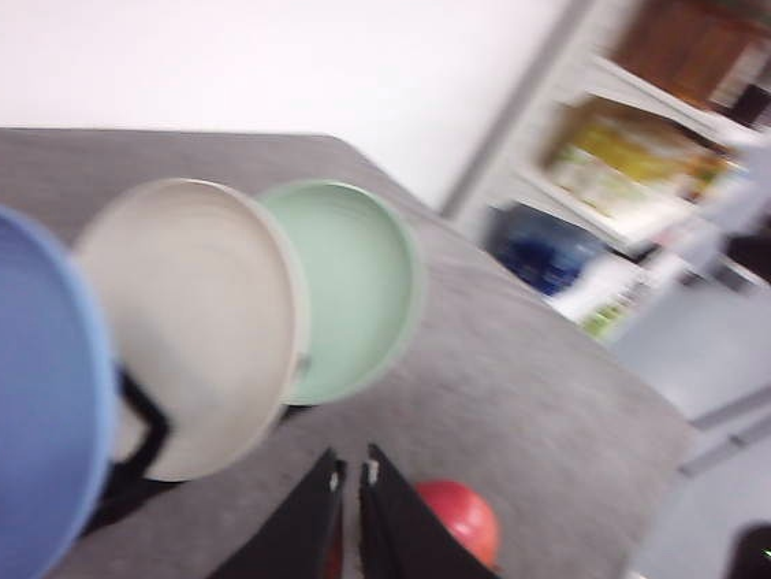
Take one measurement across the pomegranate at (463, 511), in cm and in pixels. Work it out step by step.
True span ≈ 6.6 cm
Edges: (437, 480), (496, 550)
Span in pixels = sqrt((496 - 437)^2 + (550 - 480)^2) = 92 px
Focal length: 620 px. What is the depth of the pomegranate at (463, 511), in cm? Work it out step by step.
Distance = focal length * true span / span in pixels = 620 * 6.6 / 92 = 44.5 cm
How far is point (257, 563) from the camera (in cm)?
8.3
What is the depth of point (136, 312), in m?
0.462
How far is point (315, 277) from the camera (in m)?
0.575
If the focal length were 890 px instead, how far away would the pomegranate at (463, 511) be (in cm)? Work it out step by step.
Distance = focal length * true span / span in pixels = 890 * 6.6 / 92 = 63.8 cm
